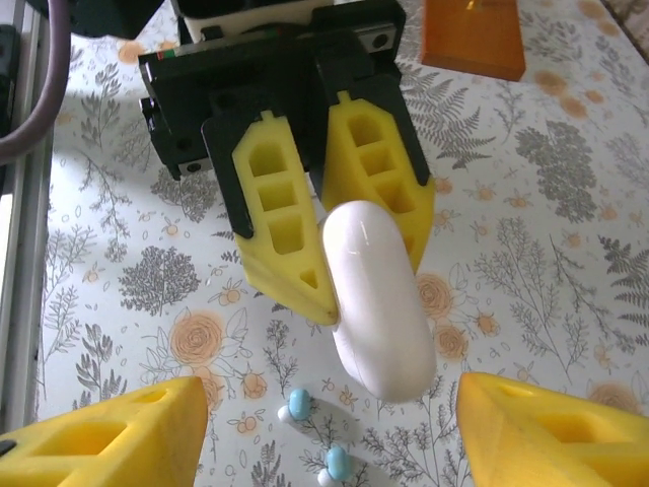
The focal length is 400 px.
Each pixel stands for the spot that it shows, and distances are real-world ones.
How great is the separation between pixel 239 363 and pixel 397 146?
0.763ft

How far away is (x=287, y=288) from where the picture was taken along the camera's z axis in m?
0.118

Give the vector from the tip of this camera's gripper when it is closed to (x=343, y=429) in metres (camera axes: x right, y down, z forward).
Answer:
(0.010, 0.102, 0.198)

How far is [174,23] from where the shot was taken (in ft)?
1.477

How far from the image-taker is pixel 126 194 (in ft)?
1.158

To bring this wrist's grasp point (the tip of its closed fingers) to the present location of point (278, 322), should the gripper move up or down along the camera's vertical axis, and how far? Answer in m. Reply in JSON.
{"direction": "down", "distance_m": 0.028}

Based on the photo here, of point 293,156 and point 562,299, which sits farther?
point 562,299

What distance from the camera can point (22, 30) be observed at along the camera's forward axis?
1.385 ft

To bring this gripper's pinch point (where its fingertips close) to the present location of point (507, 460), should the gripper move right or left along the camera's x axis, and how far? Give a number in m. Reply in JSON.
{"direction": "right", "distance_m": 0.031}

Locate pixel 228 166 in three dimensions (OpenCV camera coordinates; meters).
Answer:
(-0.029, -0.022, 0.116)

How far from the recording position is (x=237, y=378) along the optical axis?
0.977 feet

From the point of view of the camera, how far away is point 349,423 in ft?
0.962

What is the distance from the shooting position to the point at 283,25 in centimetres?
13.6

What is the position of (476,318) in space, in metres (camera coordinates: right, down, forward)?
(0.128, 0.064, 0.339)

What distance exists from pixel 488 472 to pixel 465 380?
0.018 m

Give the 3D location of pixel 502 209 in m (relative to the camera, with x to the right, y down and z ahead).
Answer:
(0.173, -0.033, 0.389)

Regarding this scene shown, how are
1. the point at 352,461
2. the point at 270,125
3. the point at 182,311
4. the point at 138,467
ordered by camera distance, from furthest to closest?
the point at 182,311
the point at 352,461
the point at 270,125
the point at 138,467

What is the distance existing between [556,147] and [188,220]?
0.393 metres

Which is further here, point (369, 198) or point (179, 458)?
point (369, 198)

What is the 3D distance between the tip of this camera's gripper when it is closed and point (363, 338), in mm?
20

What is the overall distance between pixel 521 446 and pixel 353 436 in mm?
251

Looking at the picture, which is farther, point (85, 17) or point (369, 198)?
point (85, 17)

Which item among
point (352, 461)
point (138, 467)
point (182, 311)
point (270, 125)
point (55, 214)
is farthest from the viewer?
point (55, 214)

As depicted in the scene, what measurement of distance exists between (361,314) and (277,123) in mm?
62

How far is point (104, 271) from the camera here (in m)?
0.322

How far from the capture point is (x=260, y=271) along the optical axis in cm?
11.8

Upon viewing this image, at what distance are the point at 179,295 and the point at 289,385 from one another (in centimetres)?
11.3
